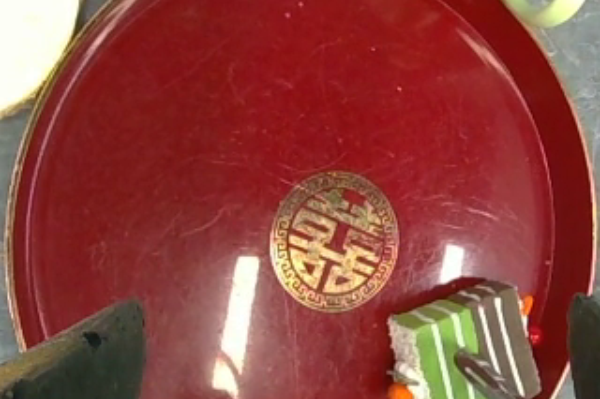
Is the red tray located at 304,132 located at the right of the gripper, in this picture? no
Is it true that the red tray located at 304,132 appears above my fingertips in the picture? yes
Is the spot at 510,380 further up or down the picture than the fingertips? down
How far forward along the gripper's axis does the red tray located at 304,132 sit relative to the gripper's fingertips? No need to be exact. 0.18 metres
